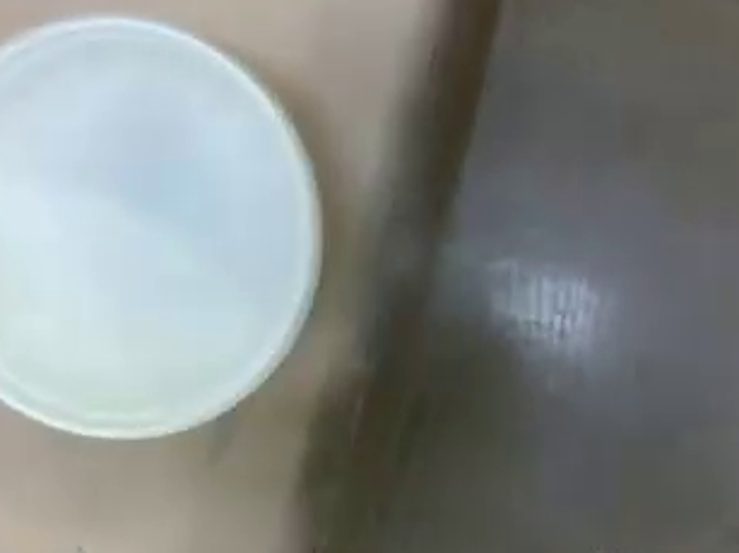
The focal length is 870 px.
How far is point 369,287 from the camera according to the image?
274 mm

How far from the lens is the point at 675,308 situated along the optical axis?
0.275 m

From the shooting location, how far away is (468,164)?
0.882ft

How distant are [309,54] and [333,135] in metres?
0.027

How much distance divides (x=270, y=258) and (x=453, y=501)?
0.099 m

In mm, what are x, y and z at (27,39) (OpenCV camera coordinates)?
(-103, -74, 247)

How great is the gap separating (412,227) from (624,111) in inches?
3.13

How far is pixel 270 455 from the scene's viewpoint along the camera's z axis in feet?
0.918

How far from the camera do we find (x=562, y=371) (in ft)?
0.907

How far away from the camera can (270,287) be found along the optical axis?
0.888ft

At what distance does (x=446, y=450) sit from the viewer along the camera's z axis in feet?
0.913

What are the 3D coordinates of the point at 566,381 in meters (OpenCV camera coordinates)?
(0.064, 0.033, 0.277)

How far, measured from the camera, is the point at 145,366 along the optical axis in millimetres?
274

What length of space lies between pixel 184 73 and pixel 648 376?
0.578 feet

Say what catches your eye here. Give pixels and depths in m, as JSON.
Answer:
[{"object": "bowl", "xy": [116, 224], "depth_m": 0.267}]
